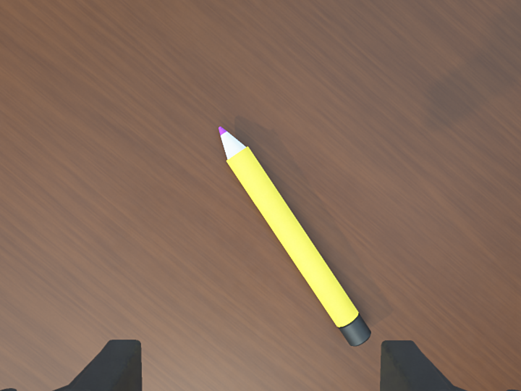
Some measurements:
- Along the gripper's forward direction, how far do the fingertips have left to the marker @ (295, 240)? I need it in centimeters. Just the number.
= 9.0
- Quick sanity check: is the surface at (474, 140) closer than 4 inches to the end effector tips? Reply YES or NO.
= NO
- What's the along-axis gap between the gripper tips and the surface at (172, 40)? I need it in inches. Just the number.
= 4.2
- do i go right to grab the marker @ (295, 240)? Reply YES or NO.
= YES
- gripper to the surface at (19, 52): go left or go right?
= left
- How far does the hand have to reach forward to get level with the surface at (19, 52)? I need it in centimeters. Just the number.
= 10.2
